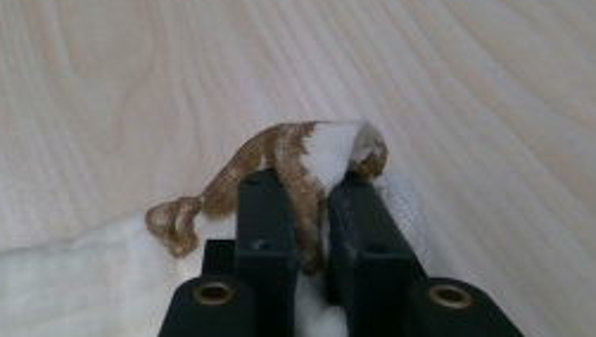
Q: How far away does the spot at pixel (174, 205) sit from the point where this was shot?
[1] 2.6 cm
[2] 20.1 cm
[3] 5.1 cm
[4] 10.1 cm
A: 4
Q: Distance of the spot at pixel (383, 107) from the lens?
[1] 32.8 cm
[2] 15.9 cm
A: 2
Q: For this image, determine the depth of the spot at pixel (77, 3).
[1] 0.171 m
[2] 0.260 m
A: 1
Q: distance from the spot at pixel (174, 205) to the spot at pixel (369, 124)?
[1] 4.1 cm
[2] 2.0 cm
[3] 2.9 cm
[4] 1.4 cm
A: 1
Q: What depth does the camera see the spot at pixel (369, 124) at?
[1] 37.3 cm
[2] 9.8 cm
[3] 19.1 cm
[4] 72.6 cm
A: 2
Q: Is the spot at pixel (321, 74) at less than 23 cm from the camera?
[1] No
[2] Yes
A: 2
